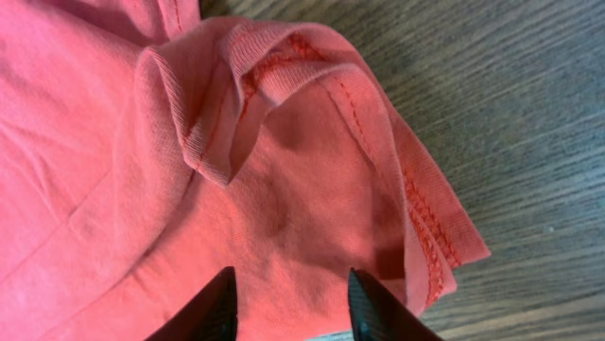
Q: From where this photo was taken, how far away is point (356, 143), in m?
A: 0.102 metres
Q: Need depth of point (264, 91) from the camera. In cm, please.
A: 9.2 centimetres
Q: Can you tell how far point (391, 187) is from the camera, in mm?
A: 101 millimetres
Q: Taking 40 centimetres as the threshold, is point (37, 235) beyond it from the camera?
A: No
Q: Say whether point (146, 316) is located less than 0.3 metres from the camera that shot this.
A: Yes
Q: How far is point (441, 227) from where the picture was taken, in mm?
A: 101 millimetres
